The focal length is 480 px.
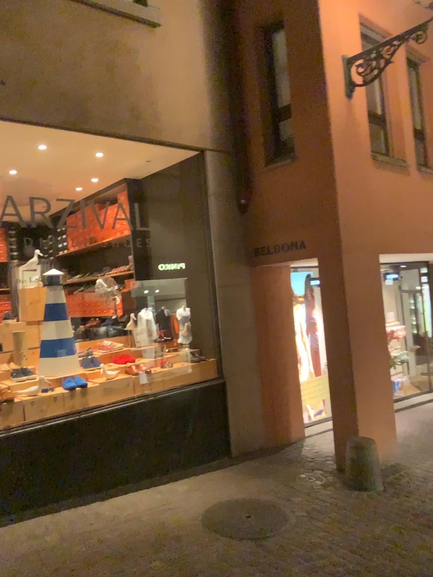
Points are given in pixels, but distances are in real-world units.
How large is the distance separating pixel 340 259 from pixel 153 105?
2429 mm

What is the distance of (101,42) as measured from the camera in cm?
450

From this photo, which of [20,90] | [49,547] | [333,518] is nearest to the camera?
[49,547]

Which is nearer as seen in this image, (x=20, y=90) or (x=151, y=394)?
(x=20, y=90)

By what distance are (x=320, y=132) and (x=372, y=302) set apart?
5.87ft

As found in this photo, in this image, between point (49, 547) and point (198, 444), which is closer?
point (49, 547)

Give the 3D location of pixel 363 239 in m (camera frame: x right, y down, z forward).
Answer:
(1.50, -0.44, 4.87)

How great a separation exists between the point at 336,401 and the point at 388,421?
66 centimetres

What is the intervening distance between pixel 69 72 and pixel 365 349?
3786 mm

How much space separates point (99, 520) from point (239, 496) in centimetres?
117

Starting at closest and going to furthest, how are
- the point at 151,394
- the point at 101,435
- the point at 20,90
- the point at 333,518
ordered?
the point at 333,518, the point at 20,90, the point at 101,435, the point at 151,394

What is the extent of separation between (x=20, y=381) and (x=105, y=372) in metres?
0.77

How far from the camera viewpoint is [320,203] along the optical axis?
4.81 meters

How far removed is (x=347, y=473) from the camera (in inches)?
174

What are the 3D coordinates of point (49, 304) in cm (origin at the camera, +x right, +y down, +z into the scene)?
(-159, 21, 458)

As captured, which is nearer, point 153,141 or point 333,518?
point 333,518

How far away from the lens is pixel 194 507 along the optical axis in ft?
12.6

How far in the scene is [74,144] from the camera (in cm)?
453

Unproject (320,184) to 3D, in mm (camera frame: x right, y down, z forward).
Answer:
(1051, -978, 4809)

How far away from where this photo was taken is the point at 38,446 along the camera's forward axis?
12.9ft

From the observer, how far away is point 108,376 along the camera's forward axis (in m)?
4.53

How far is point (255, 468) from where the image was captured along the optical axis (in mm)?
4766

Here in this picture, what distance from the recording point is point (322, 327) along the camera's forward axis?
15.9ft
